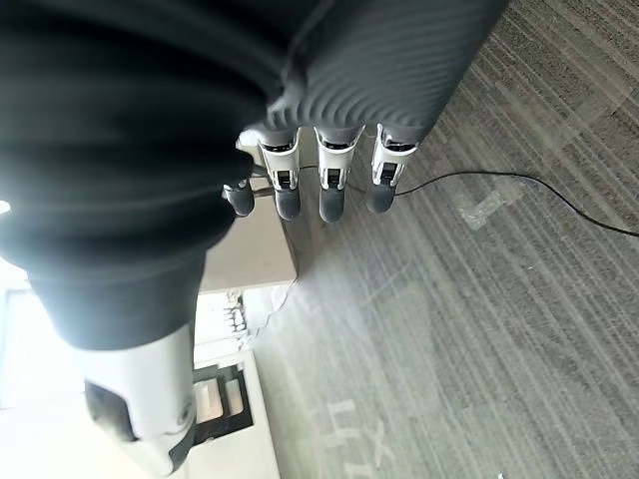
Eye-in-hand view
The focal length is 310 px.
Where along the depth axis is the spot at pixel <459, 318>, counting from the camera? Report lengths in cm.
84.8
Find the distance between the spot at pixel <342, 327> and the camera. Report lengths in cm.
137.7
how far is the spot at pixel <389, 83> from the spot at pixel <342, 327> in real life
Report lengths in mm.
1356
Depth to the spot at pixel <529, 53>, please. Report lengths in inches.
25.1
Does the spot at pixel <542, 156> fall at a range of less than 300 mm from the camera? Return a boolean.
false
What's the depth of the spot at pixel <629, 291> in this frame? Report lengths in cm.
54.3
